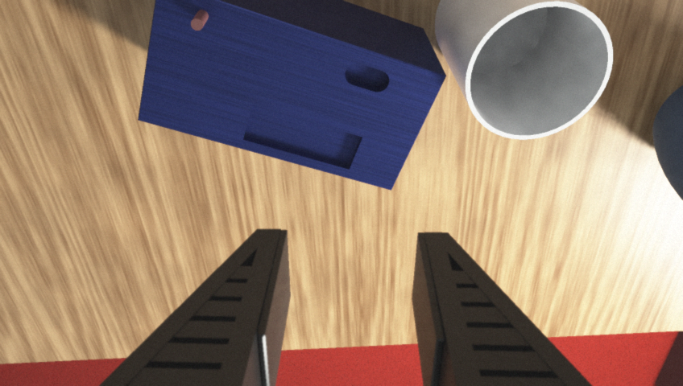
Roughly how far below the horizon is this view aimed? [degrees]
around 55 deg
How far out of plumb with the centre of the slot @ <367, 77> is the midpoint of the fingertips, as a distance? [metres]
around 0.026 m
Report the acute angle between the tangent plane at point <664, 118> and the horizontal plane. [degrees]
around 72 deg
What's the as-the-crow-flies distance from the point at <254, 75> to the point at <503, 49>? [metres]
around 0.143 m
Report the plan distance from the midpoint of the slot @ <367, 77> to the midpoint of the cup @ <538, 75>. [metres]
around 0.071 m
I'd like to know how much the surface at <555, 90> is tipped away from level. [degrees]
around 90 deg
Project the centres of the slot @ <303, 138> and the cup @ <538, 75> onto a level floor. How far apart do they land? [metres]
around 0.107 m
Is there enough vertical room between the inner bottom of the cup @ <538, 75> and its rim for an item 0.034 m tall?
yes
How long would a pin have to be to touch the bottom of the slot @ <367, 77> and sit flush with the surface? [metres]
around 0.006 m
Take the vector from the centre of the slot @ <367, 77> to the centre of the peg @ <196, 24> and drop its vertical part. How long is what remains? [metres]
around 0.073 m
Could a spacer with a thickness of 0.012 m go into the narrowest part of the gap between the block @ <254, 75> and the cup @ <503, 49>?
no
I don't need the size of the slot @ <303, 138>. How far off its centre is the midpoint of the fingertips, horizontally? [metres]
around 0.055 m
